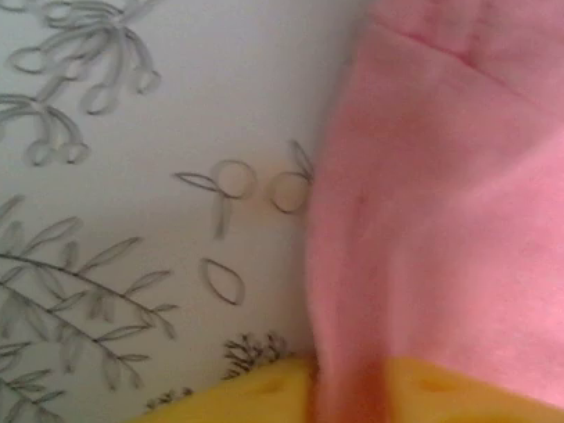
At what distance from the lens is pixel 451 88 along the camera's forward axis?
0.081m

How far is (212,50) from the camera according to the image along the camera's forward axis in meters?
0.075

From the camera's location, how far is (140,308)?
85mm

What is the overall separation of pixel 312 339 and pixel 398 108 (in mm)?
42

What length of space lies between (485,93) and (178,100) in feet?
0.154

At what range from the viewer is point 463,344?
9.3 centimetres

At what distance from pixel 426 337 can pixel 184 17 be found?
2.51 inches

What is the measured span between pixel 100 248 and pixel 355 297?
0.040 meters

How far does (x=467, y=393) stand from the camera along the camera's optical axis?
0.075m

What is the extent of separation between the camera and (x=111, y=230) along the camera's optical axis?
0.081 m

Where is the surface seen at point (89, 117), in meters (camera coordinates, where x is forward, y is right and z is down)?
(0.075, -0.026, -0.013)

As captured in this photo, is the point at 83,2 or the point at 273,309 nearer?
the point at 83,2

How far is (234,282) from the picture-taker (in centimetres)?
8.7

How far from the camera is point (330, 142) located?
0.083 meters

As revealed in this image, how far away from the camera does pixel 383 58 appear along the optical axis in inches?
3.13

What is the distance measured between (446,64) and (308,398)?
5.5 centimetres

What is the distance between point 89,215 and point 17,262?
12 millimetres

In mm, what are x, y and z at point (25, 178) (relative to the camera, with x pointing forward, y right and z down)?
(76, -34, -5)

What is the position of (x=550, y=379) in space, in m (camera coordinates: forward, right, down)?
(0.098, 0.051, 0.032)
